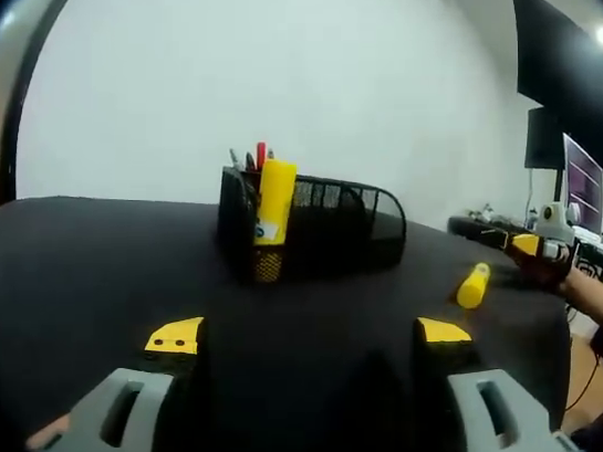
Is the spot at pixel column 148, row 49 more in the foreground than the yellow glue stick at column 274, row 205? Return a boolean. false
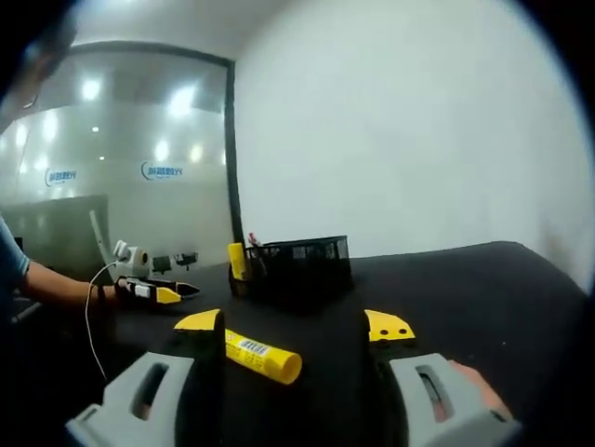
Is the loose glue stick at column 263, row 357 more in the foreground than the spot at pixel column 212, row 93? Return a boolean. true
